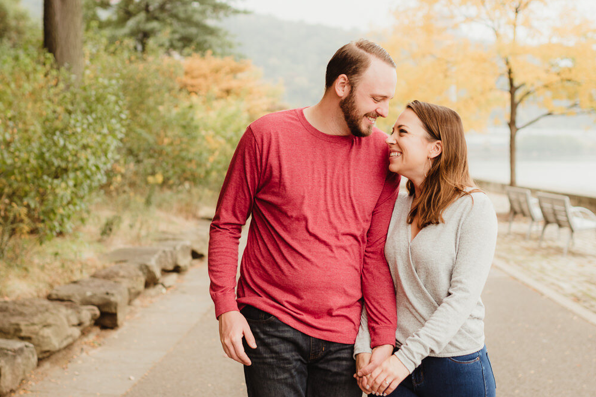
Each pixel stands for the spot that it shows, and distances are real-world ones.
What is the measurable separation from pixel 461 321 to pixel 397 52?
65.8ft

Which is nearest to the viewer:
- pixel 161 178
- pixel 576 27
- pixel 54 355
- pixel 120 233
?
pixel 54 355

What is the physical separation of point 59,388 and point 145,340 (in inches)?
56.2

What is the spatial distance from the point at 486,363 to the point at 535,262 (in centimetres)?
883

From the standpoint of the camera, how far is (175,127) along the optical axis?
15.1 m

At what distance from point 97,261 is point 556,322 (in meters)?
5.15

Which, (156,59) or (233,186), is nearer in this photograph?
(233,186)

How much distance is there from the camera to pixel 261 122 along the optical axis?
2.39 m

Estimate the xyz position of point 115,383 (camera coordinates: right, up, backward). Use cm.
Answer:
(-134, -137, -516)

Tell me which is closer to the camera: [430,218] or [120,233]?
[430,218]

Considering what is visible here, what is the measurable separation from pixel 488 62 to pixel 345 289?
17055 millimetres

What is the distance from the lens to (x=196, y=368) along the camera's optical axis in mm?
5556

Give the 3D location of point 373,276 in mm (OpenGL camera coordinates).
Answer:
(254, -264, -2282)

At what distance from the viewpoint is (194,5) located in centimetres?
3342

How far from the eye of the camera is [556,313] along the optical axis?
7058 millimetres

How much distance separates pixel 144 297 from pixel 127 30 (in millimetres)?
26443

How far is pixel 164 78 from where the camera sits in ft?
49.7

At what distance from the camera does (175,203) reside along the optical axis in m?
14.5

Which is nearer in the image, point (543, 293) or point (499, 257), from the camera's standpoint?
point (543, 293)

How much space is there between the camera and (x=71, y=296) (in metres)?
6.37

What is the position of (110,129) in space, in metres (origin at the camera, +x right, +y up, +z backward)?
(-2.47, 0.91, -9.30)

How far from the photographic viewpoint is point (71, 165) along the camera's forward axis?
776 cm

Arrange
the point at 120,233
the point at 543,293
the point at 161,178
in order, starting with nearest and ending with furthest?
the point at 543,293 < the point at 120,233 < the point at 161,178
